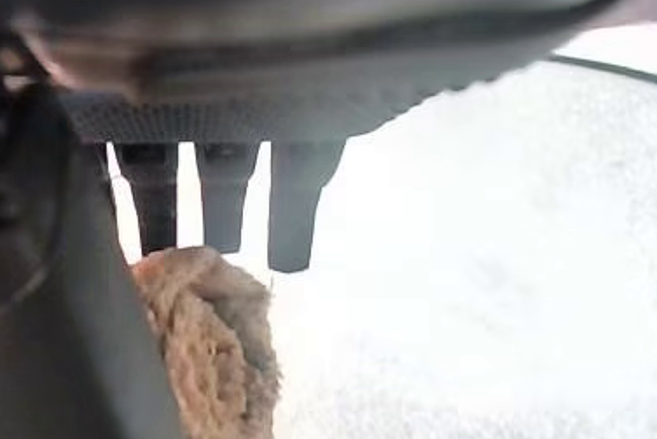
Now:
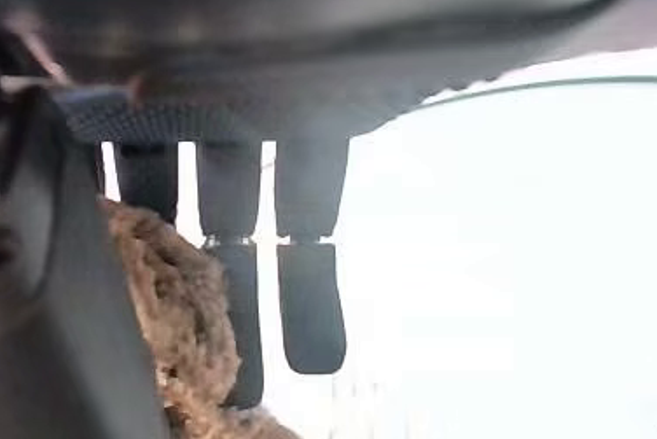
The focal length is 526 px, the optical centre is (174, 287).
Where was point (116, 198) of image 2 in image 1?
hidden
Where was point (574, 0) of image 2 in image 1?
on the gripper
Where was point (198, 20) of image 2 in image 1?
on the gripper
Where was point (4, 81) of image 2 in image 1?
on the gripper
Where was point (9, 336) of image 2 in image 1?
on the gripper
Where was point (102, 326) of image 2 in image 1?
moved
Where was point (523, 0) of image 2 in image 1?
on the gripper
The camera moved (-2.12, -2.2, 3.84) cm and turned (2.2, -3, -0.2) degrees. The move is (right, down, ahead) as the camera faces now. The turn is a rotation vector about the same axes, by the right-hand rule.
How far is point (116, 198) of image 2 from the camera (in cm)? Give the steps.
Same point in image 1: hidden, so can't triangulate
Depth ≈ 13.7 cm
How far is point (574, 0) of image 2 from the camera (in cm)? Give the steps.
Same point in image 1: it moves with the camera, so can't triangulate
Depth ≈ 5.1 cm
